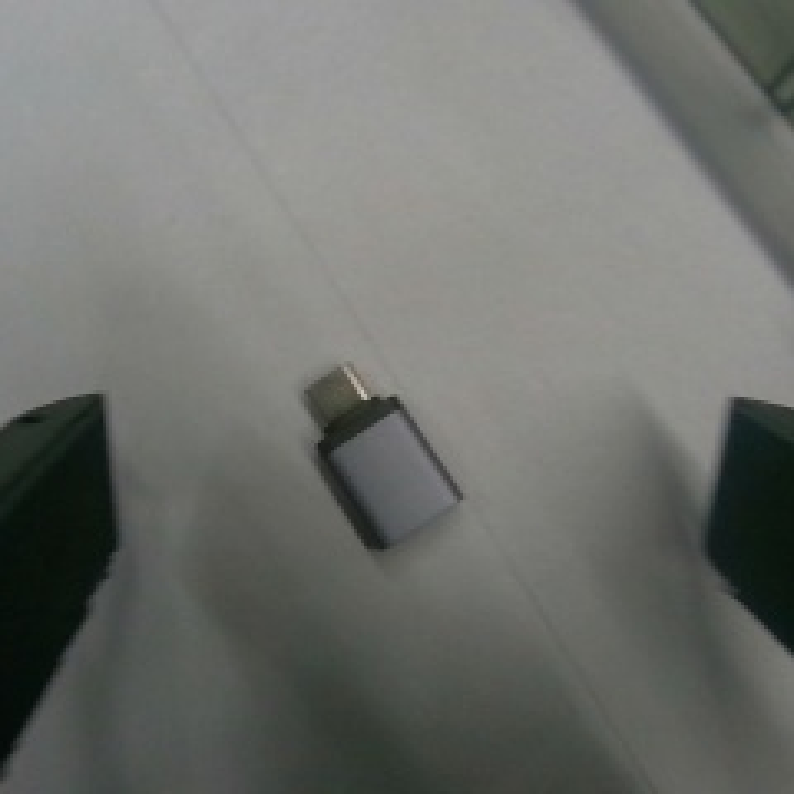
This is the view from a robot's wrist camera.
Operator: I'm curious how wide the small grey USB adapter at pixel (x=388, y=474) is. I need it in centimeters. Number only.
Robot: 1.4
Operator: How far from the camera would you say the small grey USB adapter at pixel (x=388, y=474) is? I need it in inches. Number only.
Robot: 4.1
